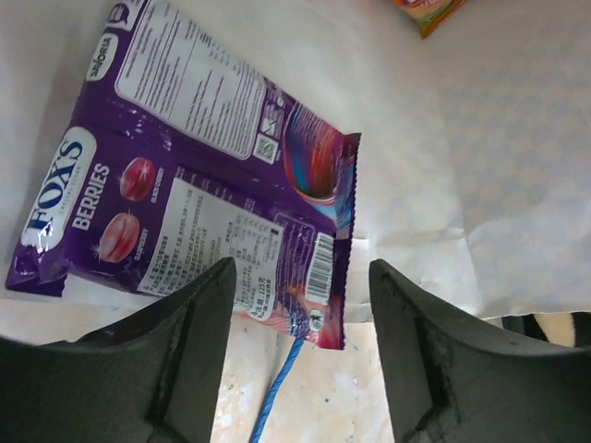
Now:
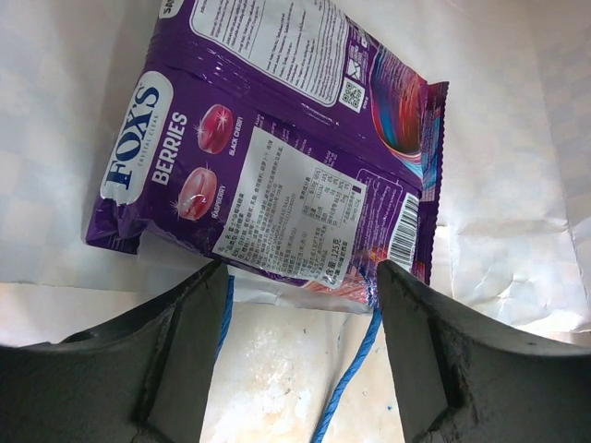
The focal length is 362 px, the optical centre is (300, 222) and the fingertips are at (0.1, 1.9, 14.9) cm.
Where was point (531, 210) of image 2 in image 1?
[436, 222]
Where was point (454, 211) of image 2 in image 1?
[373, 225]
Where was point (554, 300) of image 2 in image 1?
[453, 296]
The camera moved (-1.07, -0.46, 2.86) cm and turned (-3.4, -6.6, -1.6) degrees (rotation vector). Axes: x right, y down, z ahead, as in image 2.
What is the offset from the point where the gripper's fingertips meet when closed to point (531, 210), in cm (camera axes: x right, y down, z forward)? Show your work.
In image 1: (436, 222)
Lens distortion: small
Without the rotation = (436, 222) rotated by (3.4, 6.6, 1.6) degrees = (486, 205)
Parallax in x = 486 - 531 = -45 px
Pixels from centre = 486 - 300 = 186 px
Depth = (focal length * move right - pixels from centre * move ahead) / parallax = (362 * (-1.07) - 186 * 2.86) / (-45) = (-387.34 - 531.96) / (-45) = -919.3 / (-45) = 20.4 cm
Right of the camera ~ 13.2 cm
Down from the camera ~ -0.6 cm
From the fingertips = (right, down, depth) - fingertips = (13.2, -0.6, 20.4) - (0.1, 1.9, 14.9) = (13.1, -2.5, 5.5) cm
Between the fingers? no
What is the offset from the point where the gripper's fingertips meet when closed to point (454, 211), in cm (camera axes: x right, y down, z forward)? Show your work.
In image 1: (373, 225)
Lens distortion: small
Without the rotation = (373, 225) rotated by (3.4, 6.6, 1.6) degrees = (418, 206)
Parallax in x = 418 - 454 = -36 px
Pixels from centre = 418 - 300 = 118 px
Depth = (focal length * move right - pixels from centre * move ahead) / parallax = (362 * (-1.07) - 118 * 2.86) / (-36) = (-387.34 - 337.48) / (-36) = -724.82 / (-36) = 20.1 cm
Right of the camera = (x - centre x) * depth / focal length = (454 - 300) * 20.1 / 362 = 8.6 cm
Down from the camera = (y - centre y) * depth / focal length = (211 - 222) * 20.1 / 362 = -0.6 cm
From the fingertips = (right, down, depth) - fingertips = (8.6, -0.6, 20.1) - (0.1, 1.9, 14.9) = (8.5, -2.5, 5.2) cm
Between the fingers? no
